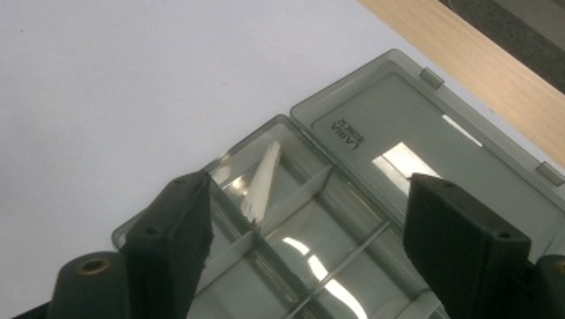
point (80, 199) z distance from camera ... 9.5 inches
point-to-point distance point (194, 166)–point (217, 183) ... 1.4 inches
point (476, 132) z distance from camera ... 11.2 inches
range point (515, 158) to point (342, 186) ... 5.4 inches
point (515, 158) distance from viewpoint ... 10.8 inches
camera-to-point (342, 186) distance ... 10.1 inches
depth of point (217, 183) ... 9.2 inches
